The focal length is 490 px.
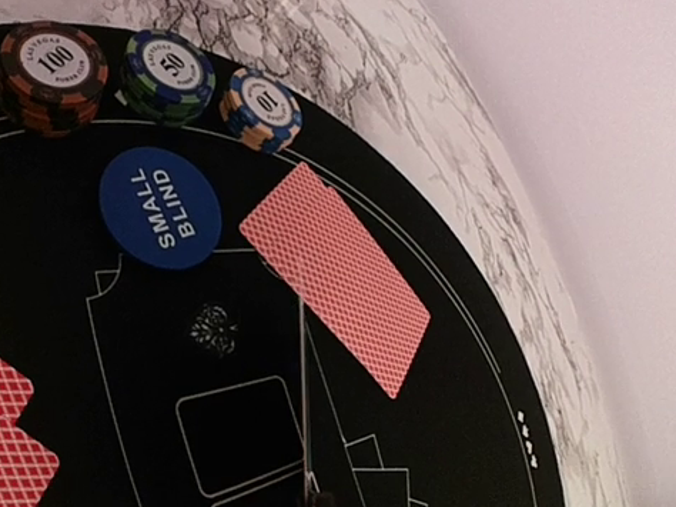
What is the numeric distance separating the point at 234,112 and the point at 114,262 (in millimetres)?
88

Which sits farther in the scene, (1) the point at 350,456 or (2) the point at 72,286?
(1) the point at 350,456

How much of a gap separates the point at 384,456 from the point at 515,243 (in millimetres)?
271

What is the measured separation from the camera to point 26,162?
0.135 meters

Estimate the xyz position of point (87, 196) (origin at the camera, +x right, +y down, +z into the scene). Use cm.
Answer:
(-8.3, -1.9, 14.8)

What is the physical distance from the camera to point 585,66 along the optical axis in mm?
458

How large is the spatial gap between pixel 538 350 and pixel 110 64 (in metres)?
0.345

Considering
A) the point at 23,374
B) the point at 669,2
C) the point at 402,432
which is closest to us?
the point at 23,374

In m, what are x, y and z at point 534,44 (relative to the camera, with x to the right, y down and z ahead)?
(0.223, -0.234, 0.493)

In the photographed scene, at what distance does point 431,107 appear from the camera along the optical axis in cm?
39.8

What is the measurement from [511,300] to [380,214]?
0.152 metres

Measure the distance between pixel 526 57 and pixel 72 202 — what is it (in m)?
0.510

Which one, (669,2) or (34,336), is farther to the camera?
(669,2)

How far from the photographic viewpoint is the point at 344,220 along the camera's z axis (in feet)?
0.790

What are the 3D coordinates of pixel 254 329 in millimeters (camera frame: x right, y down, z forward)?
(-30, 28, 176)

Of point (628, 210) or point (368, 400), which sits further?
point (628, 210)

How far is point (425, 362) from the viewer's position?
24.3 centimetres

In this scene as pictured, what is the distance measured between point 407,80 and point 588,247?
0.263 metres

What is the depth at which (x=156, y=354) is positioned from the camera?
14.4 centimetres

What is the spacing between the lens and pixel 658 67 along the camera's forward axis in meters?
0.406

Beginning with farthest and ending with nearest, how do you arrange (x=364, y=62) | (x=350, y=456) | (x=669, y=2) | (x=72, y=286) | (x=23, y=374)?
(x=669, y=2)
(x=364, y=62)
(x=350, y=456)
(x=72, y=286)
(x=23, y=374)

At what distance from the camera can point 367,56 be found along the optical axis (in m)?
0.354

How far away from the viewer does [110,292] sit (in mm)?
141
